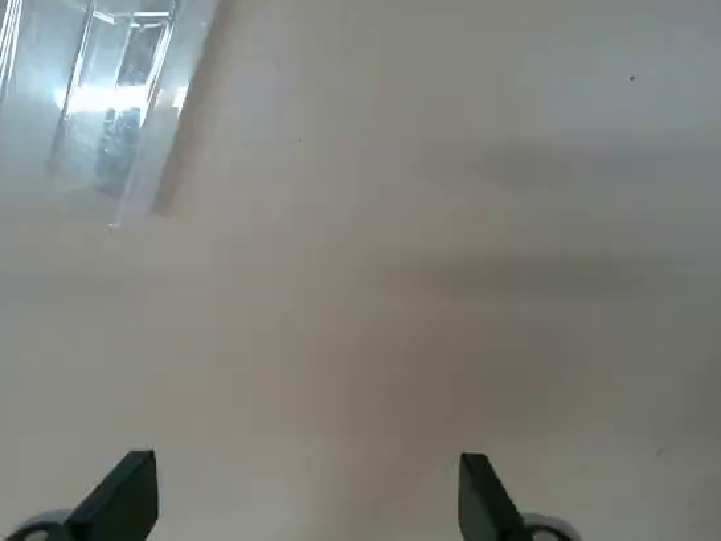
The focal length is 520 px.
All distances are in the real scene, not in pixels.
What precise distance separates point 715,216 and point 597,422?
0.774 feet

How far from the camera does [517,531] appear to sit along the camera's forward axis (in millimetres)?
100

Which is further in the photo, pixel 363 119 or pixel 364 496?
pixel 364 496

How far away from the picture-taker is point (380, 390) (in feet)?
1.796

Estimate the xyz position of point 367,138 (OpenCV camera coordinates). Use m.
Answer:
(0.006, -0.121, 0.479)

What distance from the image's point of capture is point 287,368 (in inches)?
21.35

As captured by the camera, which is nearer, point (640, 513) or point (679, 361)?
point (679, 361)

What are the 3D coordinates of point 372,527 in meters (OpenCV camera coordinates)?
(0.014, 0.306, 0.596)

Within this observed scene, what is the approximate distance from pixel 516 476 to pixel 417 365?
0.180 m

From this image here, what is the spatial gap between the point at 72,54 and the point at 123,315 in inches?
9.93

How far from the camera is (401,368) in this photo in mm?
540

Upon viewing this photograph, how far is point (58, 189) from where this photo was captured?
49.1cm

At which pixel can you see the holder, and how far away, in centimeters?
(84, 76), 46.2 centimeters

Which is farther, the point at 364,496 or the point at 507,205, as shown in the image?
the point at 364,496

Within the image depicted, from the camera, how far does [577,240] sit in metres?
0.502

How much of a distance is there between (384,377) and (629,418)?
26.6 cm

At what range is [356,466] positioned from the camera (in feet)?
1.883

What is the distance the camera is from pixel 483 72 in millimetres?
463
